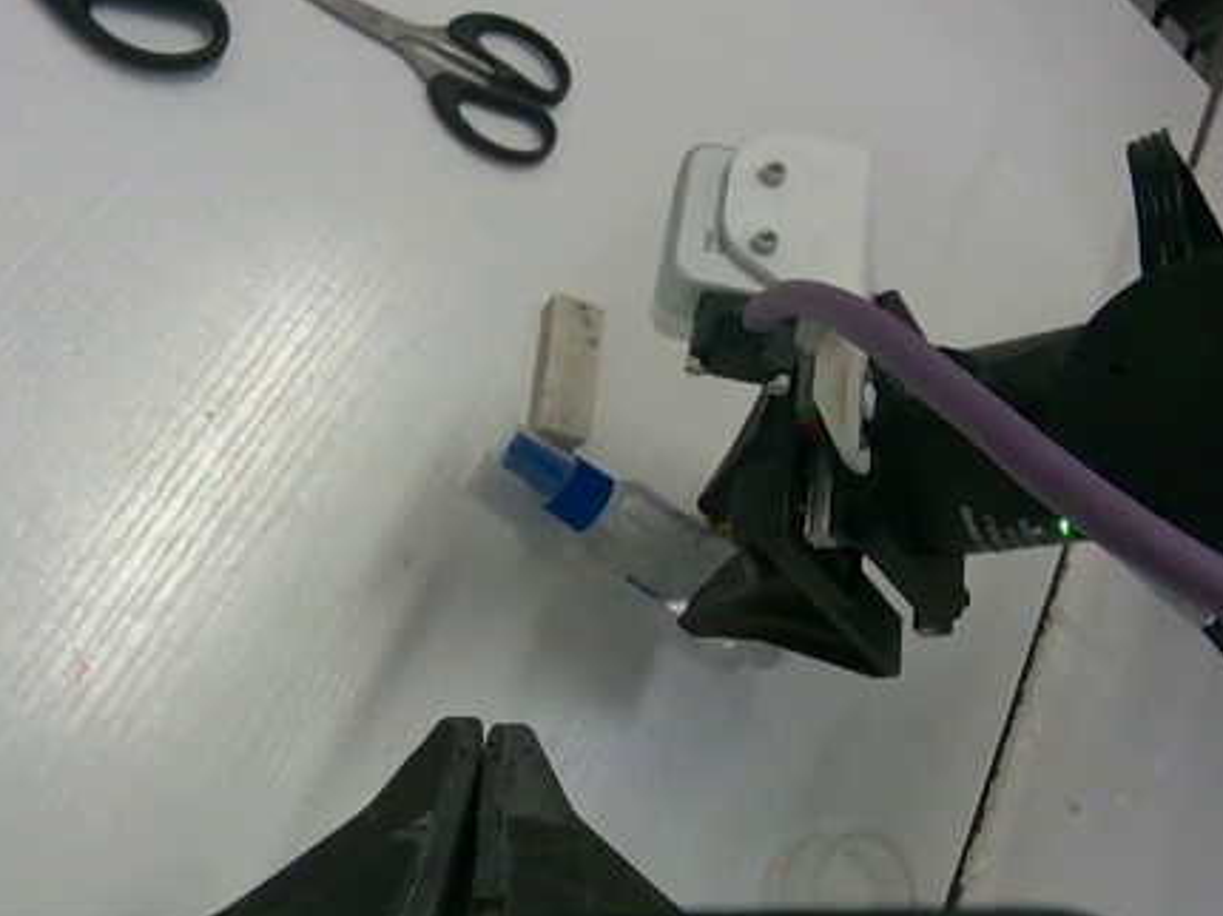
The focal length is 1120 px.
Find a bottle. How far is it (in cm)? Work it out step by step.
Location: (627, 527)
Opposite edges: (587, 550), (632, 481)
Apparent span = sqrt((632 - 587)**2 + (550 - 481)**2) = 82 px
Actual span ~ 2.9 cm
Distance = focal length * actual span / apparent span = 1120 * 2.9 / 82 = 39.6 cm
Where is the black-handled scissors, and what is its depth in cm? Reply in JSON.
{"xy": [450, 58], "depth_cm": 41.1}
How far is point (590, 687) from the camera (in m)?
0.398
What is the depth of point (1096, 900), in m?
0.486
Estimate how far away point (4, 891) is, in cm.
31.0
